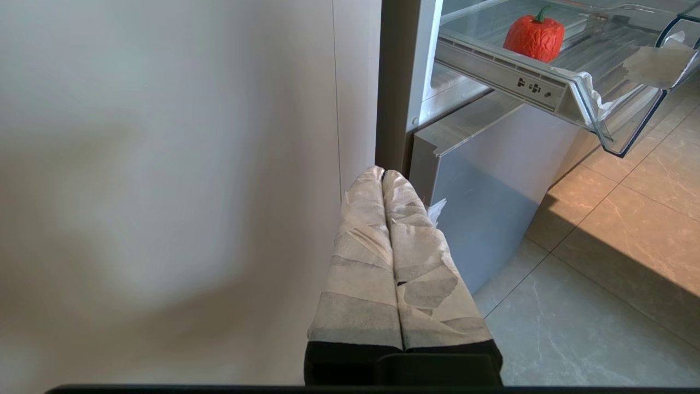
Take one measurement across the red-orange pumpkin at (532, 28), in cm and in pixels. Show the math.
Physical span: about 7.1 cm
Endpoints: (514, 22), (563, 40)
Span in the image = sqrt((563 - 514)^2 + (40 - 22)^2) = 52 px
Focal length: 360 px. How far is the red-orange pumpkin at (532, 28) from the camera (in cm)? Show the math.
Depth = focal length * physical span / span in the image = 360 * 7.1 / 52 = 49.2 cm
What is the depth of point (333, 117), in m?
0.41
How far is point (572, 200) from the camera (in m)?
1.46
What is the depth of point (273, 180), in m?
0.40
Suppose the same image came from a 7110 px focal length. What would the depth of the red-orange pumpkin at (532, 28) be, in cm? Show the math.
Depth = focal length * physical span / span in the image = 7110 * 7.1 / 52 = 970.8 cm
